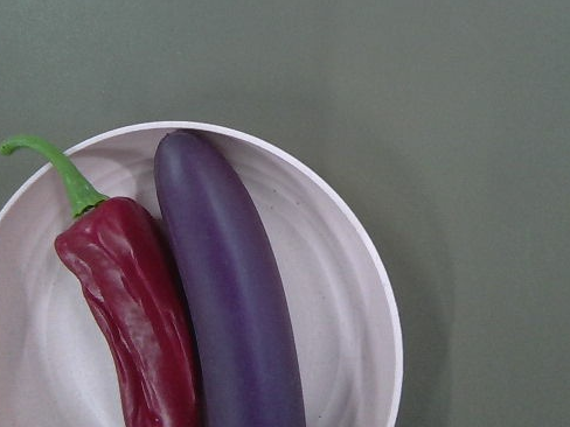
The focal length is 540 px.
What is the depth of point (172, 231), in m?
0.224
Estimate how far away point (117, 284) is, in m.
0.222
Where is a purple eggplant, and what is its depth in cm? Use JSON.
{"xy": [223, 257], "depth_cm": 21.8}
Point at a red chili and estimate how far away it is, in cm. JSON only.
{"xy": [115, 249], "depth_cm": 22.3}
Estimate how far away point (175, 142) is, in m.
0.228
